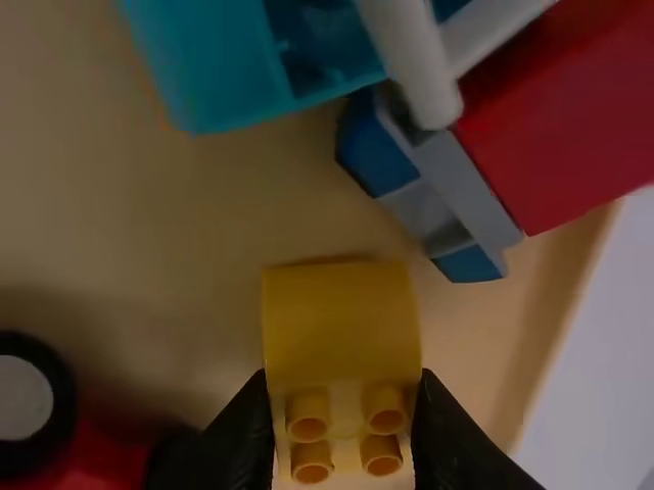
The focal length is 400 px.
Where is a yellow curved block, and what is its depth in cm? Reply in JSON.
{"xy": [343, 321], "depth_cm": 8.3}
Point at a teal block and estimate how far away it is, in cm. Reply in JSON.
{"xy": [220, 61], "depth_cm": 5.0}
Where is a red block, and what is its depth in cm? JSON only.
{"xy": [571, 111], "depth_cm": 6.5}
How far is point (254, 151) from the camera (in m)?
0.078
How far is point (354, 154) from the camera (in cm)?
7.3
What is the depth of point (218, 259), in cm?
8.7
